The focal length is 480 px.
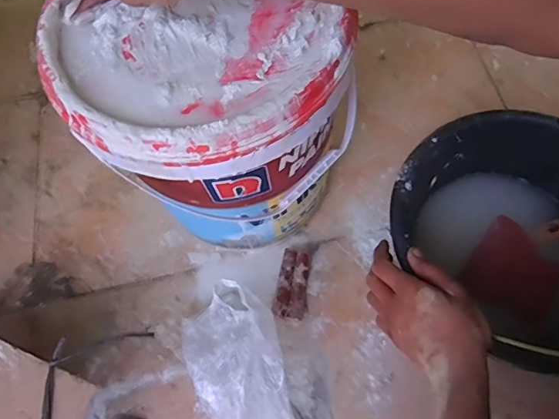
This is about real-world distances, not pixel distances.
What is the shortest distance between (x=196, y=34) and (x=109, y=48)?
0.280 feet

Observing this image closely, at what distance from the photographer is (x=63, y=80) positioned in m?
0.422

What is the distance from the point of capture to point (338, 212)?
29.29 inches

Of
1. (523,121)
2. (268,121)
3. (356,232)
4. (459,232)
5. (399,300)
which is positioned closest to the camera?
(268,121)

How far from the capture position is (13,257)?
0.761 metres

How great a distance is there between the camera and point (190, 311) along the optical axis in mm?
710

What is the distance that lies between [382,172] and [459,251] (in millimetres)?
180

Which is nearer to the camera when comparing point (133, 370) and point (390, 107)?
point (133, 370)

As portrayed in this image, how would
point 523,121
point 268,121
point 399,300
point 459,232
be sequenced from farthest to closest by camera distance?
1. point 459,232
2. point 523,121
3. point 399,300
4. point 268,121

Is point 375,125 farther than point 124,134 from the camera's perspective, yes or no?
Yes

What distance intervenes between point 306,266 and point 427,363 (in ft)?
0.790

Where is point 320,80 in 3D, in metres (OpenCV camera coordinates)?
(0.036, -0.112, 0.403)

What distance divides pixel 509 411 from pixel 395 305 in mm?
262

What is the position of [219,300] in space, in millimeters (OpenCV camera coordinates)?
(-73, 110, 596)

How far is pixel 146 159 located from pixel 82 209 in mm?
431

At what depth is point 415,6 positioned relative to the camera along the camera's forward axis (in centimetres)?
29.1

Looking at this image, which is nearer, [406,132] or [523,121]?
[523,121]

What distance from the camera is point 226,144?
395 millimetres

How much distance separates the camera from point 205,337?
1.996 feet

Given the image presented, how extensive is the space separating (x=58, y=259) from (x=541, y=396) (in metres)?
0.716

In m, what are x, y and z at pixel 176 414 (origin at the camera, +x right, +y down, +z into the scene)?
(-0.135, 0.270, 0.660)

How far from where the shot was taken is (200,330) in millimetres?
612

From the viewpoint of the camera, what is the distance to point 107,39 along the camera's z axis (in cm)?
45.1
